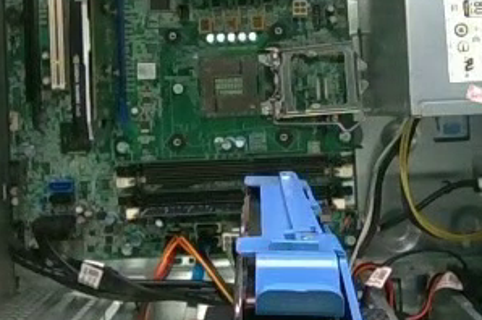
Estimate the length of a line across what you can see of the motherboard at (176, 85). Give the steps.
Real size ≈ 24.8 cm
Opposite edges: (8, 89), (359, 82)
Size in pixels = √((359 − 8)² + (89 − 82)²) = 351 px
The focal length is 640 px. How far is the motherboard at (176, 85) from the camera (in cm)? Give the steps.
Distance from the camera = focal length × real size / size in pixels = 640 × 24.8 / 351 = 45.2 cm
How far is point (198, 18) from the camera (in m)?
0.457
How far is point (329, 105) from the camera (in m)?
0.444
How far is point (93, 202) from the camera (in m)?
0.453
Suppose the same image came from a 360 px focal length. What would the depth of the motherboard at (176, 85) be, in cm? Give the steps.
Distance from the camera = focal length × real size / size in pixels = 360 × 24.8 / 351 = 25.4 cm
